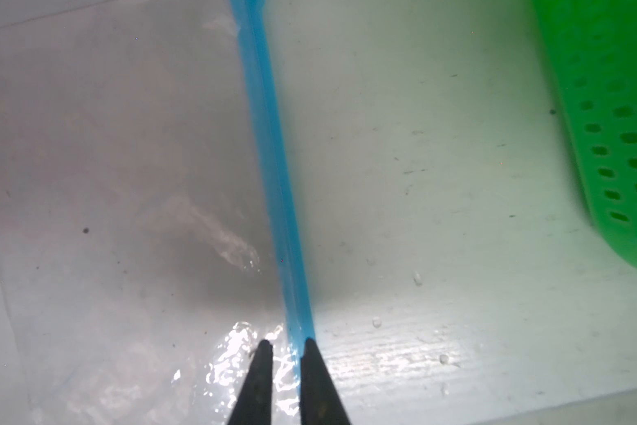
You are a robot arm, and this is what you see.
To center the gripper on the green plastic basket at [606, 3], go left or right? right
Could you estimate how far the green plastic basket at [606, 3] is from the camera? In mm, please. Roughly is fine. 75
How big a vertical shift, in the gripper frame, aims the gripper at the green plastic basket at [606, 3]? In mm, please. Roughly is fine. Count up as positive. +98
